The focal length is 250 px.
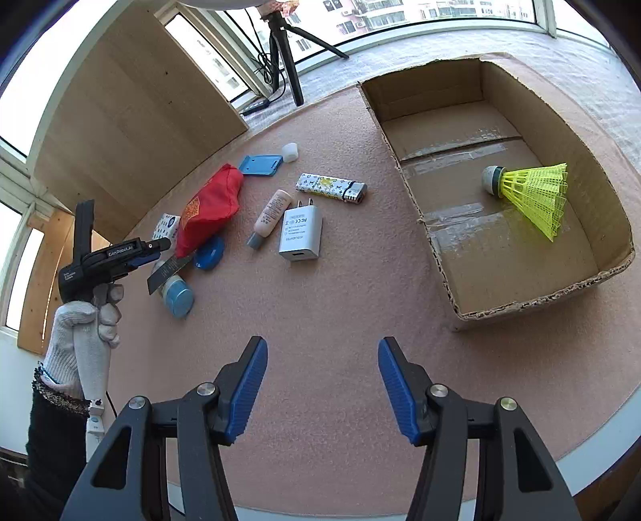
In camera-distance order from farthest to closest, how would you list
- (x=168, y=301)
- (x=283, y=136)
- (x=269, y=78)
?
(x=269, y=78) > (x=283, y=136) > (x=168, y=301)

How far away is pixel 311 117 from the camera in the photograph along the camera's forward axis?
32.0 centimetres

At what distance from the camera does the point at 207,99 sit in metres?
0.328

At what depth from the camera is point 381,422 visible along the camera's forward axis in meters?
0.161

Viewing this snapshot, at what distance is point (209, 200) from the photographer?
0.270 metres

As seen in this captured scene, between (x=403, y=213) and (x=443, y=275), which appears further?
(x=403, y=213)

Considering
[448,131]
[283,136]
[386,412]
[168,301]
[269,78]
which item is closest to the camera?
[386,412]

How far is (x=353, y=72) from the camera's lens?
33.7 centimetres

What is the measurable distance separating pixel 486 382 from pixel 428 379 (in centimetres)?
10.2

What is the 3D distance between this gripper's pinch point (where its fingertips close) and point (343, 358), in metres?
0.070

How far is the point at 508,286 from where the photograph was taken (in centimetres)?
14.8

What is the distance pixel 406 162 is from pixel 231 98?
1.628ft

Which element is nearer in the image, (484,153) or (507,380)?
(507,380)

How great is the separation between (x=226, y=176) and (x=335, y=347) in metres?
0.251

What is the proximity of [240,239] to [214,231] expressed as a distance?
35 millimetres

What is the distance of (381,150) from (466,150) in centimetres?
9.5

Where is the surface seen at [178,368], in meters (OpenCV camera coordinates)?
(-0.190, 0.120, 0.273)

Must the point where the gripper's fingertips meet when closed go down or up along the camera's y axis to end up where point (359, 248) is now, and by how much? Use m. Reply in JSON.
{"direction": "up", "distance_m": 0.063}

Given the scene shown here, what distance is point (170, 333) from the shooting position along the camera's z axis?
301mm

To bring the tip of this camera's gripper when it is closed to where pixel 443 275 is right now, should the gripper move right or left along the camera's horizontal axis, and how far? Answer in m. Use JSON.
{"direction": "right", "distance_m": 0.062}

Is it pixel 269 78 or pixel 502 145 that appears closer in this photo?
pixel 502 145

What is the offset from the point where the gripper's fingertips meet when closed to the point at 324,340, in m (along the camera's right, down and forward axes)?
(0.001, 0.016, 0.075)

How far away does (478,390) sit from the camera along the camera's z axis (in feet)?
0.455

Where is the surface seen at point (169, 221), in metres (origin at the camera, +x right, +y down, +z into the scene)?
(-0.255, -0.096, 0.350)

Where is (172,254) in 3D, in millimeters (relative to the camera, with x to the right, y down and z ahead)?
(-249, -40, 359)

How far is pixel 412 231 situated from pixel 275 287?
0.461 ft

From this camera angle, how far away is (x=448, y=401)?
69 mm
